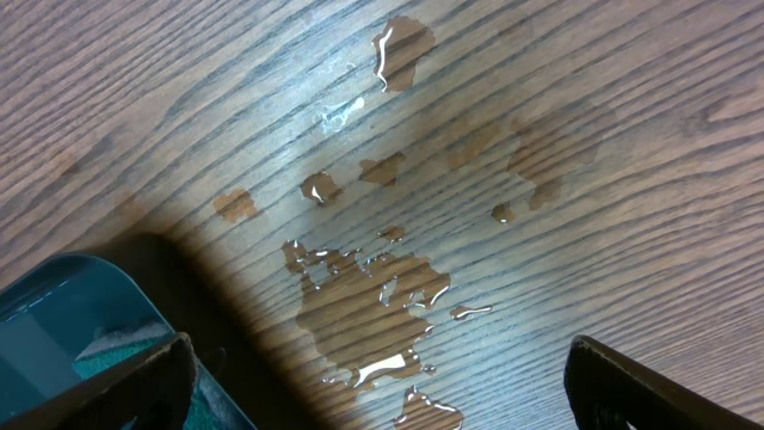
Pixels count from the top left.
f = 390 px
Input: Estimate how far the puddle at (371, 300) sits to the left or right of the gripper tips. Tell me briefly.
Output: I'd say 0.4cm left.
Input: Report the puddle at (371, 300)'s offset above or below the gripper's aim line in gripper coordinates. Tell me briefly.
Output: Move 5.4cm down.
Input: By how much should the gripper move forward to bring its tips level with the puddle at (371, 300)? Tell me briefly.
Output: That'd be 9.3cm.
